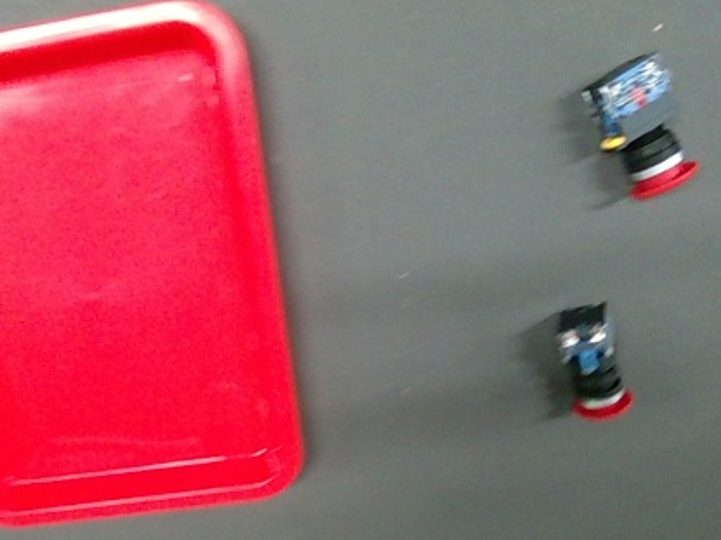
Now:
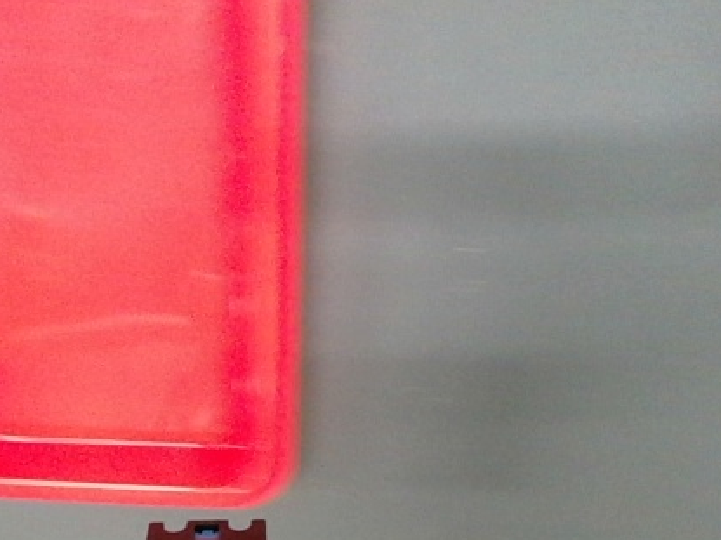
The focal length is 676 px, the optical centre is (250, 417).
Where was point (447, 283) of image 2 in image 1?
[387, 304]
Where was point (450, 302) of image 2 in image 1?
[393, 317]
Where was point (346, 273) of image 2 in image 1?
[315, 307]
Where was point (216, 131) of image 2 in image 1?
[212, 224]
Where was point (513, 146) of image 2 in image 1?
[410, 204]
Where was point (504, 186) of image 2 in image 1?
[411, 231]
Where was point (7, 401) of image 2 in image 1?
[80, 445]
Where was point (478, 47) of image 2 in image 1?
[373, 147]
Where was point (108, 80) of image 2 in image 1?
[137, 203]
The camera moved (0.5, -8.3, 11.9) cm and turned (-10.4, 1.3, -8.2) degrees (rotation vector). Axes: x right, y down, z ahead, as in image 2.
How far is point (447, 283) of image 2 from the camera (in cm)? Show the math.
Match in image 1: (387, 304)
Lens distortion: small
Corrected for the turn = (387, 304) rotated by (10.4, -1.3, 8.2) degrees = (401, 195)
Shift in y = 195 - 283 = -88 px
Pixels from centre = 195 - 417 = -222 px
Depth = (focal length · move down - pixels from centre · move ahead) / shift = (676 · (-8.3) - (-222) · 11.9) / (-88) = (-5610.8 - (-2641.8)) / (-88) = -2969 / (-88) = 33.7 cm
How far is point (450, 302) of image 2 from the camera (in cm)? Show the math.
Match in image 1: (393, 317)
Lens distortion: small
Corrected for the turn = (393, 317) rotated by (10.4, -1.3, 8.2) degrees = (405, 210)
Shift in y = 210 - 302 = -92 px
Pixels from centre = 210 - 417 = -207 px
Depth = (focal length · move down - pixels from centre · move ahead) / shift = (676 · (-8.3) - (-207) · 11.9) / (-92) = (-5610.8 - (-2463.3)) / (-92) = -3147.5 / (-92) = 34.2 cm
